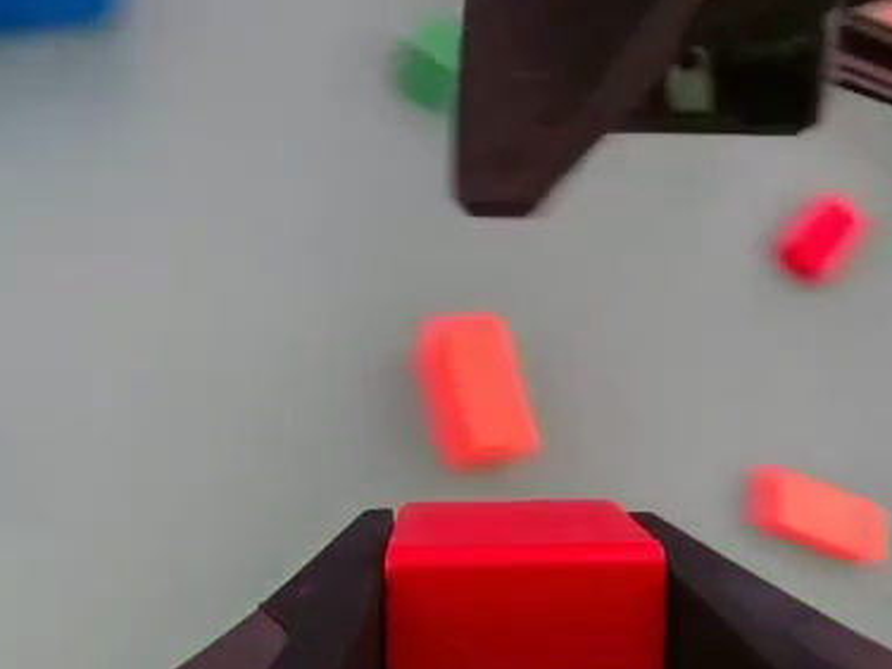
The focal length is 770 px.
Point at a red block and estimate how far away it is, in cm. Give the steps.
Location: (526, 582)
Edge pixels: (386, 651), (662, 651)
Apparent span = 662 - 386 = 276 px
Real span ≈ 3.0 cm
Depth = focal length * real span / apparent span = 770 * 3.0 / 276 = 8.4 cm
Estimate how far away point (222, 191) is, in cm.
34.7
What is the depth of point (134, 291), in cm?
31.9
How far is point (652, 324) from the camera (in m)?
0.393
